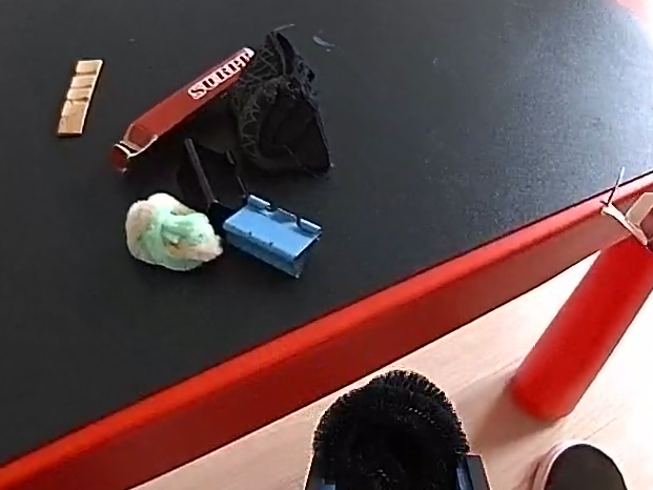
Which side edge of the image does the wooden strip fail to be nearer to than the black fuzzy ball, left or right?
right
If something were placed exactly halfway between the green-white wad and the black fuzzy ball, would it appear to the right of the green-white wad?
yes
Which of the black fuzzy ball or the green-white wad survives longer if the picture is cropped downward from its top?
the black fuzzy ball
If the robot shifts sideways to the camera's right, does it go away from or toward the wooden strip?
away from
